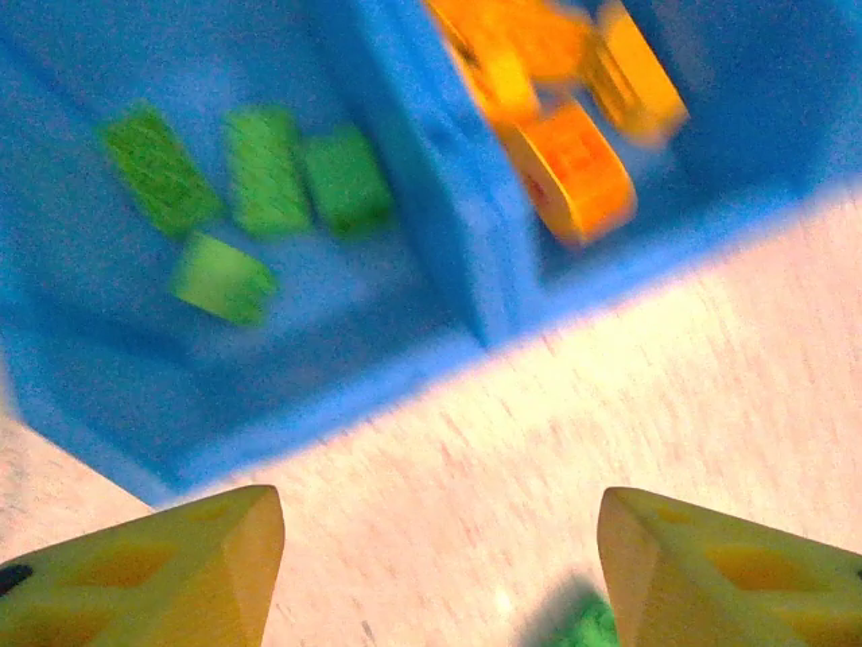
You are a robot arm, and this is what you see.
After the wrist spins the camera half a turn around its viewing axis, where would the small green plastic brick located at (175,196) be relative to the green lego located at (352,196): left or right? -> right
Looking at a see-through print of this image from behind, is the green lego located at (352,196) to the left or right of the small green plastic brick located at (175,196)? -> left
